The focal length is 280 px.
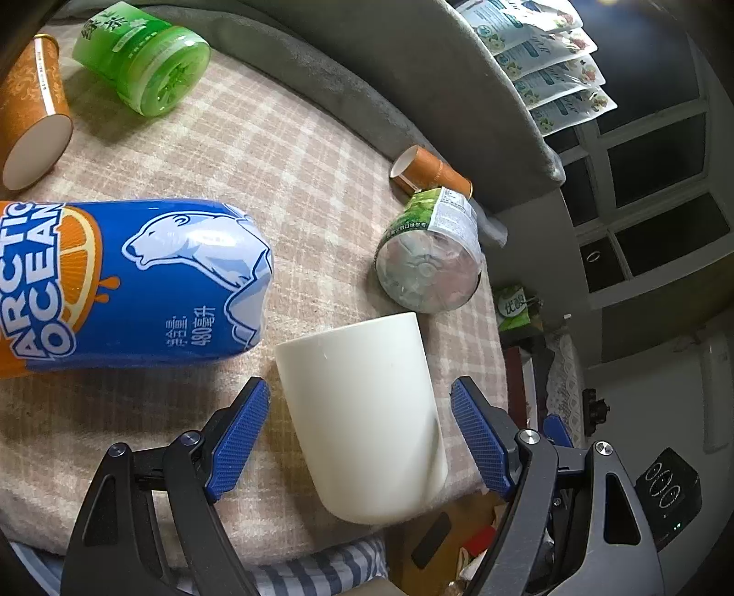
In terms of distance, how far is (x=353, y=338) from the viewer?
0.103 meters

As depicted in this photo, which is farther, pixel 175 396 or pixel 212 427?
pixel 175 396

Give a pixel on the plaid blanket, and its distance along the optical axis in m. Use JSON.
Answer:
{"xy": [284, 151], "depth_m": 0.202}

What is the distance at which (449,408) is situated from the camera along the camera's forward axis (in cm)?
24.9

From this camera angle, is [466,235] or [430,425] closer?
[430,425]

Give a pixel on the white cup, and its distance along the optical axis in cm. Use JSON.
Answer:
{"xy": [362, 417], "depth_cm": 10.0}

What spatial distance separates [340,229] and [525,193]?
0.370 meters

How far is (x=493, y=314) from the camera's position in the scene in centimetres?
39.6

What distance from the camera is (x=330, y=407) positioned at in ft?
0.337

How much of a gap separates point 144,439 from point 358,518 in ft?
0.331

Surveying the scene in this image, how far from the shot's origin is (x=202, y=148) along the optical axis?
0.490 ft

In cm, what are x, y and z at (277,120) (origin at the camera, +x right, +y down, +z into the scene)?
(-7.6, -16.6, 20.6)

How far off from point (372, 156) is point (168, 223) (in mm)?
282

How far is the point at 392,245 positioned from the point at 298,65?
0.734ft

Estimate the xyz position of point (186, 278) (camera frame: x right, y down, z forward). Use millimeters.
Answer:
(-50, -8, 70)

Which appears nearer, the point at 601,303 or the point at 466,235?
the point at 466,235

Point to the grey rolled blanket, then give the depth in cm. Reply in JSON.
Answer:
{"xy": [322, 68], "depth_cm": 21.7}

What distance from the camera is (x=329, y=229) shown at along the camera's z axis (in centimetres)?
21.2

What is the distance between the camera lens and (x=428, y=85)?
0.258m

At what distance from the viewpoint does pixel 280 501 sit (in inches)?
4.74
